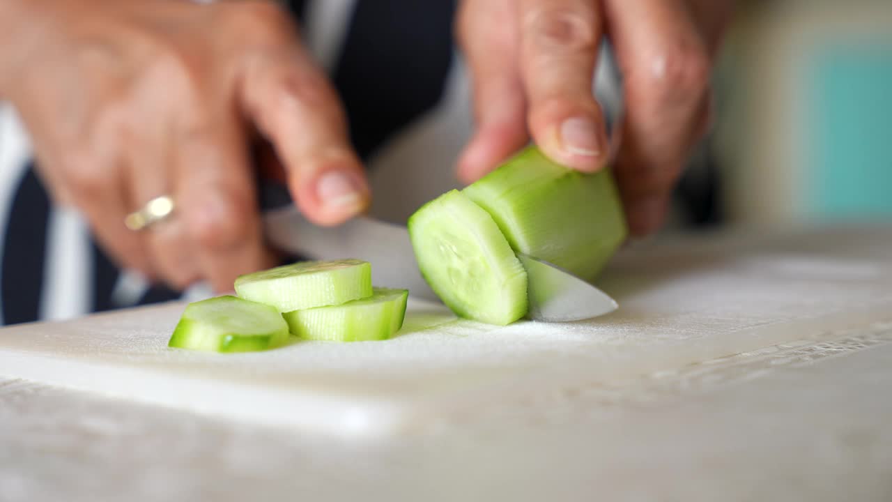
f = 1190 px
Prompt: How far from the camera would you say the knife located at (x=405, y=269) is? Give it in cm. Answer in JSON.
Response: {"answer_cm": 37.5}

